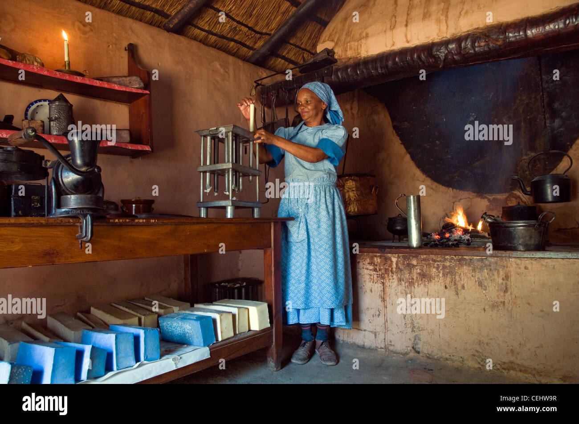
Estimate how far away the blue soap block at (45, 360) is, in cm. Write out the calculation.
Opposite edges: (15, 361), (75, 361)
True size ≈ 25.2 cm
Size in the image = 75 − 15 = 60 px
Focal length ≈ 390 px
Distance = focal length × true size ÷ size in the image = 390 × 25.2 ÷ 60 = 163.8 cm
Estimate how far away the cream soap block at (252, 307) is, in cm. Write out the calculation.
Opposite edges: (213, 303), (268, 308)
True size ≈ 36.2 cm
Size in the image = √((268 − 213)² + (308 − 303)²) = 55 px
Distance = focal length × true size ÷ size in the image = 390 × 36.2 ÷ 55 = 256.7 cm
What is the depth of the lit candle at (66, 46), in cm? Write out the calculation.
Opposite edges: (64, 30), (67, 61)
True size ≈ 21.5 cm
Size in the image = √((67 − 64)² + (61 − 30)²) = 31 px
Distance = focal length × true size ÷ size in the image = 390 × 21.5 ÷ 31 = 270.5 cm
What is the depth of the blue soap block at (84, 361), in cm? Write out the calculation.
Opposite edges: (54, 342), (104, 374)
True size ≈ 26.2 cm
Size in the image = √((104 − 54)² + (374 − 342)²) = 59 px
Distance = focal length × true size ÷ size in the image = 390 × 26.2 ÷ 59 = 173.2 cm
